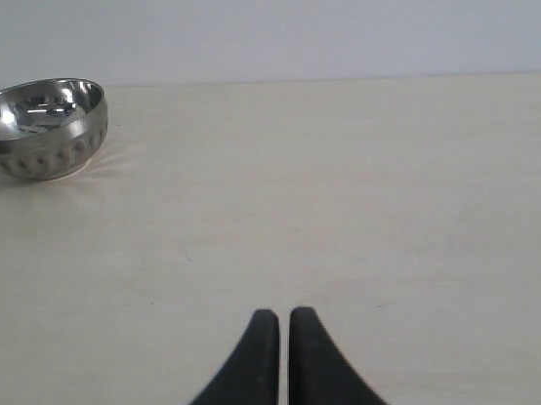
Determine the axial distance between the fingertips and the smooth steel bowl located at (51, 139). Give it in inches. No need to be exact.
13 in in the pointing direction.

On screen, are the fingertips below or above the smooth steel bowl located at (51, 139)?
The fingertips appear below the smooth steel bowl located at (51, 139) in the image.

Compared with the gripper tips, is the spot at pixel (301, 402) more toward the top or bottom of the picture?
The spot at pixel (301, 402) is nearer the bottom of the picture than the gripper tips.

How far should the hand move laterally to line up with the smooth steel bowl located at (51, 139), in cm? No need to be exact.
It's 20 cm left.

